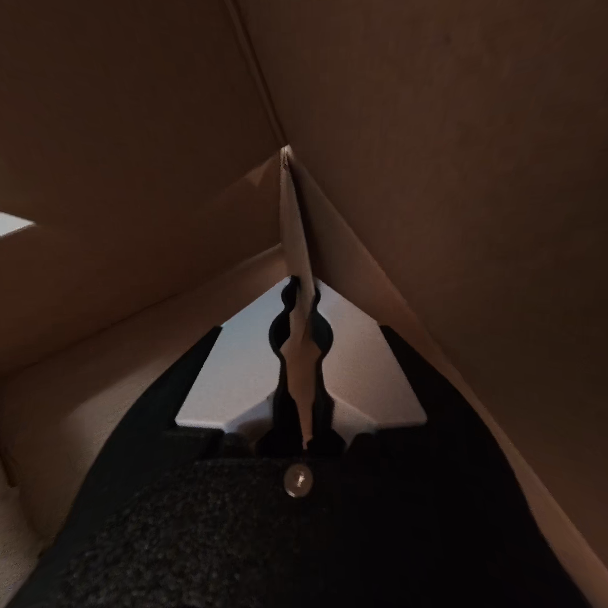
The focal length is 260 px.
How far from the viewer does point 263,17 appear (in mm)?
74

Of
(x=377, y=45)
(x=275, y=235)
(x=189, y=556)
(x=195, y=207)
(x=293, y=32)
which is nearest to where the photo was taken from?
(x=189, y=556)

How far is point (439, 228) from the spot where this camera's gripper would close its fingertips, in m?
0.09

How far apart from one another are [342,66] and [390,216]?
0.159 feet

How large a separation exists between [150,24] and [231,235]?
109 mm

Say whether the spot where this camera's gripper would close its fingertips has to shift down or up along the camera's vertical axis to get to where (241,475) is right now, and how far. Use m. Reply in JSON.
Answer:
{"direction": "down", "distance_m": 0.049}

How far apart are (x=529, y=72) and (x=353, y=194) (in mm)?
73

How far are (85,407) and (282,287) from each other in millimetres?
166

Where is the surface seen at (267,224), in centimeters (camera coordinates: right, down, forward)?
(-2.7, -5.8, 18.8)

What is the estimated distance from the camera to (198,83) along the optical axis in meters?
0.09

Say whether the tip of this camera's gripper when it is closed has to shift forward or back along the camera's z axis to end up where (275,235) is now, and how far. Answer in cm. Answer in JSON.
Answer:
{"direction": "forward", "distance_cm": 5.1}

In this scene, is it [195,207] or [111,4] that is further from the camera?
[195,207]

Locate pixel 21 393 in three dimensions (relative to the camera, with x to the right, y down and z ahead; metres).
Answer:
(-0.190, 0.060, 0.172)

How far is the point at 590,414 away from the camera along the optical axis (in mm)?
70

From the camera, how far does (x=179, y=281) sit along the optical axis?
19.0cm

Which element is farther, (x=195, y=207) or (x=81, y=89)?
(x=195, y=207)

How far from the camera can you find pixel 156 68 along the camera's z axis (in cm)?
8.2

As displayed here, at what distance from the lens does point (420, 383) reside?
7.3cm

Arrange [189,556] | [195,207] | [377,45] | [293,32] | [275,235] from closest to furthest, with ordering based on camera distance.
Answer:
[189,556]
[377,45]
[293,32]
[195,207]
[275,235]

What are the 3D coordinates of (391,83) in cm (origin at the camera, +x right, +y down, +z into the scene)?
(2.2, -5.6, 6.5)

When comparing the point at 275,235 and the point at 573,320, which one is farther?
the point at 275,235

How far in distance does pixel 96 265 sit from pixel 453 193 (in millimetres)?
169

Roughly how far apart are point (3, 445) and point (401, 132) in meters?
0.27

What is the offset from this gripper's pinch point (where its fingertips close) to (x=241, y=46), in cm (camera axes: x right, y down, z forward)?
(-2.0, -7.3, -6.5)

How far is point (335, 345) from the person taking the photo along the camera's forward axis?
8.7cm

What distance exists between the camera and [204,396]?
0.229ft

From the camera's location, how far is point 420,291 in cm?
10.8
